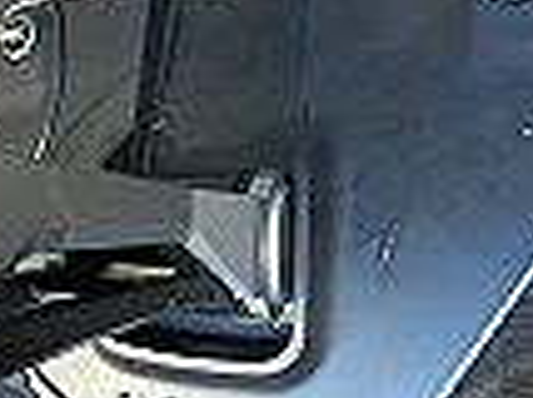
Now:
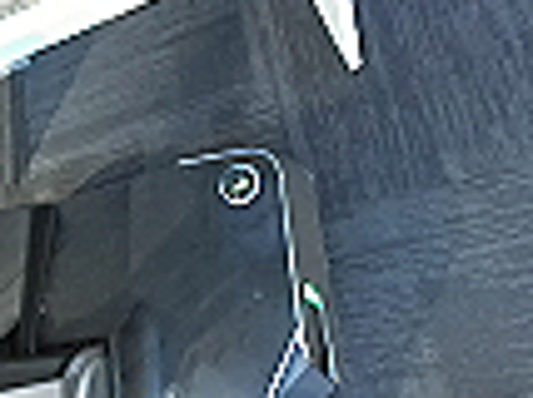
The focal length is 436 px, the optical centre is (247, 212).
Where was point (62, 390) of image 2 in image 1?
[253, 209]
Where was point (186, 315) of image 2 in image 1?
[400, 149]
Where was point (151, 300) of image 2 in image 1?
[344, 124]
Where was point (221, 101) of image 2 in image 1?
out of view
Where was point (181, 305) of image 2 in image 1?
[393, 135]
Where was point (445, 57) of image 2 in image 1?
out of view
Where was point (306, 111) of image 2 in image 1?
out of view
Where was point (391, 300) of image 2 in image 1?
out of view
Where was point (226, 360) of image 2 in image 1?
[463, 216]
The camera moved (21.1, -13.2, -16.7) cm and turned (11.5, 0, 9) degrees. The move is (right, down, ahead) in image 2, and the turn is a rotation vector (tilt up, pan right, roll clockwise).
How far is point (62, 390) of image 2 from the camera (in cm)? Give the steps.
Match in image 1: (253, 209)
Lens distortion: small
With the camera's turn undone = (253, 209) rotated by (-11.5, 0, -9) degrees = (260, 296)
Shift in x = 260 - 62 = 198 px
Pixels from centre = 260 - 247 = 13 px
Depth = (focal length * move right - pixels from centre * move ahead) / shift = (436 * 21.1 - 13 * (-16.7)) / 198 = (9199.6 - (-217.1)) / 198 = 9416.7 / 198 = 47.6 cm
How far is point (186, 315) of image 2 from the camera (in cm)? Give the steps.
Match in image 1: (400, 149)
Lens distortion: small
With the camera's turn undone = (400, 149) rotated by (-11.5, 0, -9) degrees = (393, 214)
Shift in x = 393 - 186 = 207 px
Pixels from centre = 393 - 247 = 146 px
Depth = (focal length * move right - pixels from centre * move ahead) / shift = (436 * 21.1 - 146 * (-16.7)) / 207 = (9199.6 - (-2438.2)) / 207 = 11637.8 / 207 = 56.2 cm
